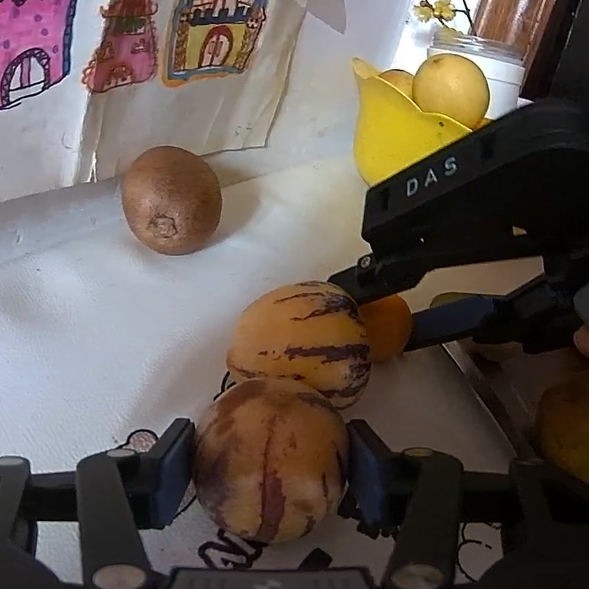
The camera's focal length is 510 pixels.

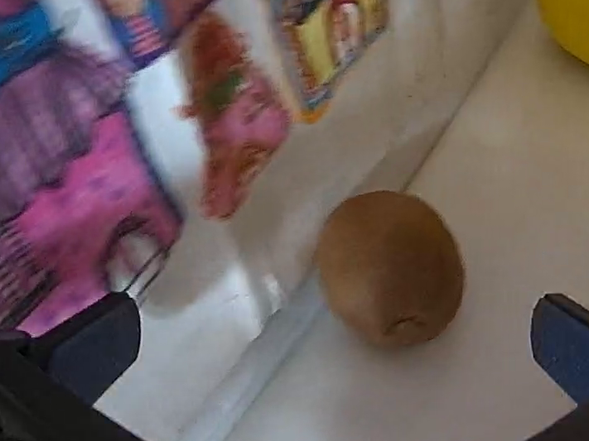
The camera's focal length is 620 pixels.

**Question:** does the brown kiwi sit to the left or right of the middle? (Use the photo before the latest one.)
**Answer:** left

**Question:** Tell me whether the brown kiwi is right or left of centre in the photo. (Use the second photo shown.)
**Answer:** right

